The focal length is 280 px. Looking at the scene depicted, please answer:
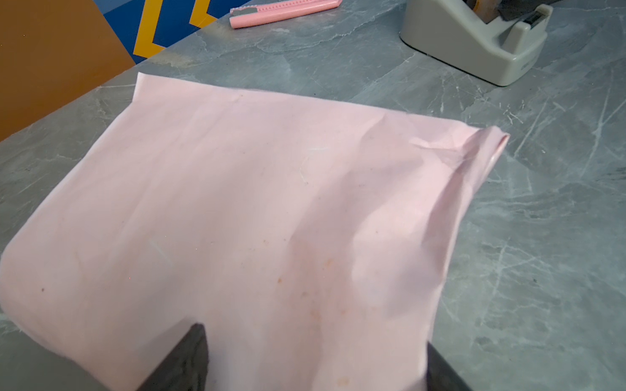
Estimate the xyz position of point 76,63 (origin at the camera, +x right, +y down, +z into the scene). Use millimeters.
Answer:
(-280, -146, 318)

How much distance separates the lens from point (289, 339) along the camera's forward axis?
0.09 metres

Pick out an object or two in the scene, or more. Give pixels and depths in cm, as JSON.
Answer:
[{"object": "pink cutter", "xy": [285, 10], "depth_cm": 34.0}]

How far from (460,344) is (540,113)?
182 millimetres

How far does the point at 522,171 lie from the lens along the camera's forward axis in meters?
0.20

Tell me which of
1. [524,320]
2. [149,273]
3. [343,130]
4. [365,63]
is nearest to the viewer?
[149,273]

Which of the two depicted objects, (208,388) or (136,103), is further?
(136,103)

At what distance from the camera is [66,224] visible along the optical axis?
0.445ft

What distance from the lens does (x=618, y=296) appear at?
0.533 ft

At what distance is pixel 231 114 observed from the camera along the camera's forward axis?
0.509 feet

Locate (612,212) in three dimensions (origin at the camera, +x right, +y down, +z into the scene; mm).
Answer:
(186, 9, 184)

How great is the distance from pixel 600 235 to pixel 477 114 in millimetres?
108

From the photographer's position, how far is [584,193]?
0.19m

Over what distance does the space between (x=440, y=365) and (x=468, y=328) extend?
0.343ft

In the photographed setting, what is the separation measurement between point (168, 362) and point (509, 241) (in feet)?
0.63

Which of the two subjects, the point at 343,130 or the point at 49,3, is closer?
the point at 343,130

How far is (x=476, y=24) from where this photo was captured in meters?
0.24

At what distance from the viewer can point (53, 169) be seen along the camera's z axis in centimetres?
26.6
